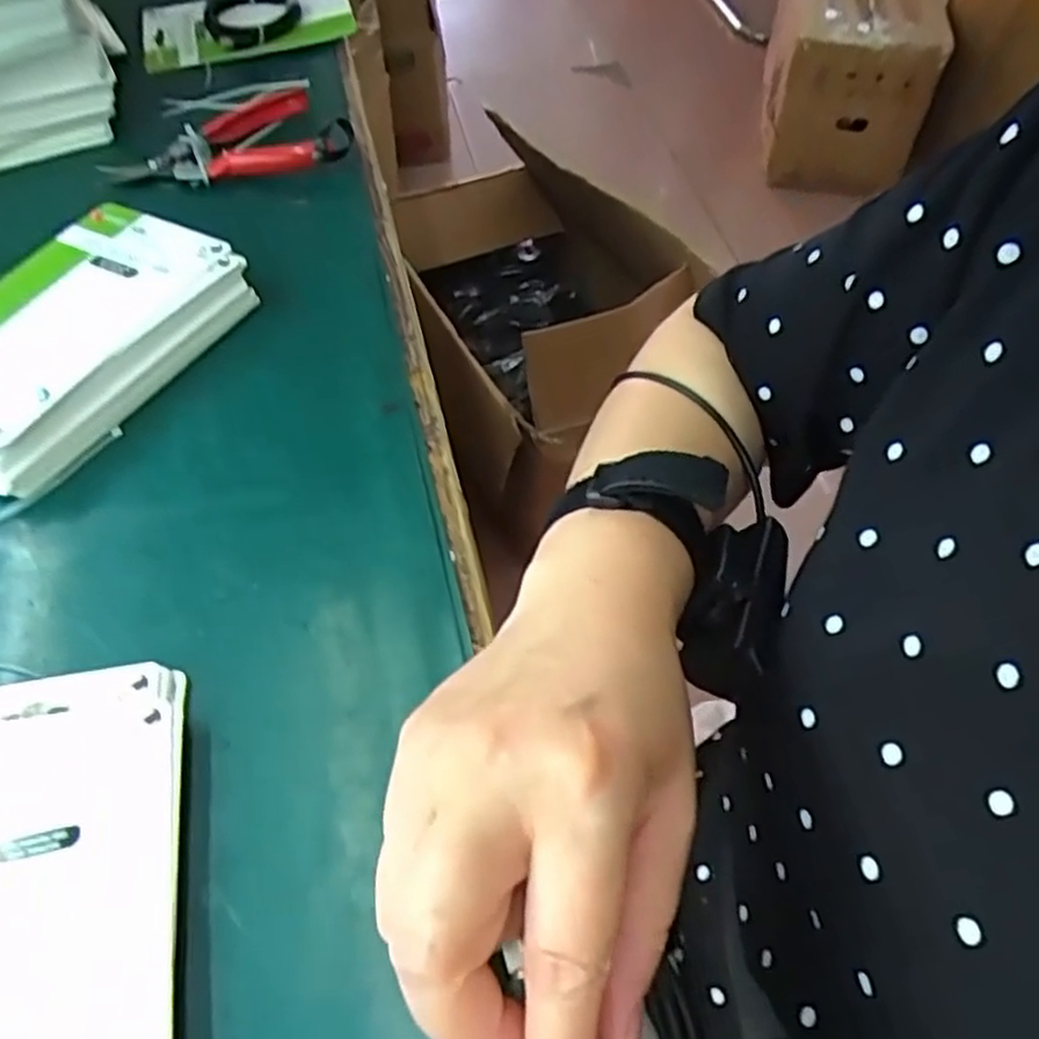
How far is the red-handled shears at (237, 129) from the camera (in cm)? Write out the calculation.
Edges: (98, 168), (348, 119)
Real size across the line of sight ≈ 18.4 cm
Size in the image = √((348 − 98)² + (168 − 119)²) = 255 px
Focal length ≈ 790 px
Distance from the camera = focal length × real size ÷ size in the image = 790 × 18.4 ÷ 255 = 57.0 cm
